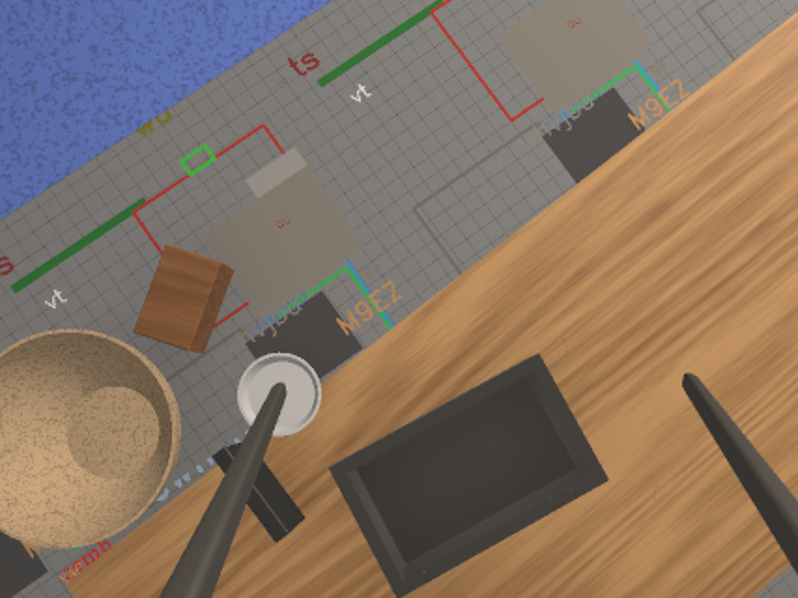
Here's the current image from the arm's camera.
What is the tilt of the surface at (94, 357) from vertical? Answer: 35°
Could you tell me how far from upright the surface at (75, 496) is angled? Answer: 40°
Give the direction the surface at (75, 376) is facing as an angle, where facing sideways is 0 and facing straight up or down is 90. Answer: 41°
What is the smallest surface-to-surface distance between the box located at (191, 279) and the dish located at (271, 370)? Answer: 3.0 centimetres
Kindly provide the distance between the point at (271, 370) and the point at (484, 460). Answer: 14.1 centimetres
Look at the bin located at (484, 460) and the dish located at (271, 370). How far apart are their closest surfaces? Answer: 2.9 centimetres
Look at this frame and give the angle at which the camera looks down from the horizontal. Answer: 80°
